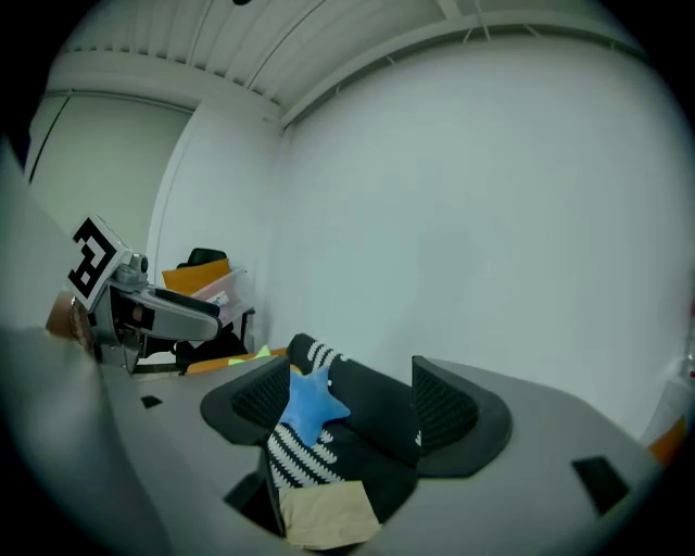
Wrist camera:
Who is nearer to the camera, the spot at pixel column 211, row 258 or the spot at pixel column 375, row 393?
The spot at pixel column 375, row 393.
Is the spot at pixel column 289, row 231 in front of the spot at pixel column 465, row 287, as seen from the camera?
Nope.
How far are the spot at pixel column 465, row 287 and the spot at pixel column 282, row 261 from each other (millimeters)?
1176 mm.
